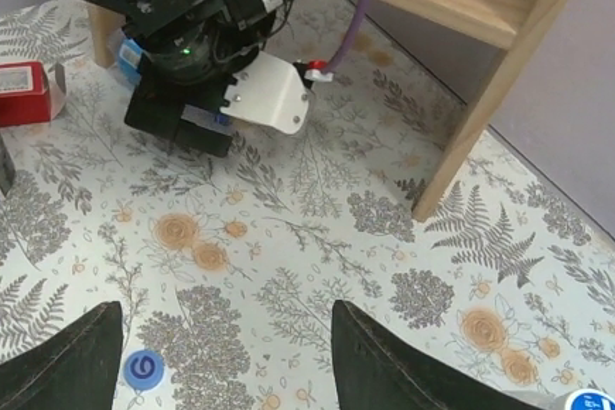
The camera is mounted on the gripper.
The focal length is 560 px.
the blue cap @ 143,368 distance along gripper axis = 0.124 m
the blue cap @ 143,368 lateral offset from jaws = left: 0.068 m
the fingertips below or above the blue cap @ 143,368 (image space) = above
